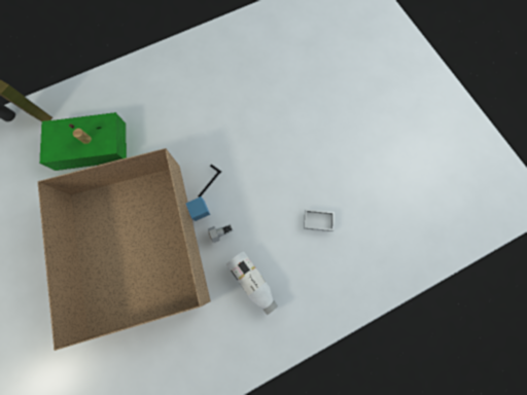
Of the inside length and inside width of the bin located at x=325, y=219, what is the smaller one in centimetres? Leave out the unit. 3.7
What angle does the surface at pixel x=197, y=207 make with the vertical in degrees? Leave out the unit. 90
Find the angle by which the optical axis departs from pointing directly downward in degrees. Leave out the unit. 15
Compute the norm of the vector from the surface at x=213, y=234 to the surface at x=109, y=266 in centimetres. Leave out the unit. 24.7
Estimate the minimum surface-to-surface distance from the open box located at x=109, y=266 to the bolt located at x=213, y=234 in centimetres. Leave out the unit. 3.3
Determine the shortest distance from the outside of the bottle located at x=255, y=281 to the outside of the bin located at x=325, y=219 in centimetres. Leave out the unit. 14.1
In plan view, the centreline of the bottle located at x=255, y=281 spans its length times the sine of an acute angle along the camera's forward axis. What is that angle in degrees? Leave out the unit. 53
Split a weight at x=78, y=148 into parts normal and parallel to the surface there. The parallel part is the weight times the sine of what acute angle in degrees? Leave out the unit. 1
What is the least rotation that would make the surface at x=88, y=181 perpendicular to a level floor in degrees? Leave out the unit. 0
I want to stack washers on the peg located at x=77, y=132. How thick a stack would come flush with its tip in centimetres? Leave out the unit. 3.4
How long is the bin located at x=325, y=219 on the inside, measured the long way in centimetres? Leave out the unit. 6.0
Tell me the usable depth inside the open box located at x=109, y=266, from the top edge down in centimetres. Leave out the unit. 10.4
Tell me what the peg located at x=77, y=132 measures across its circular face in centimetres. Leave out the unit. 2.1
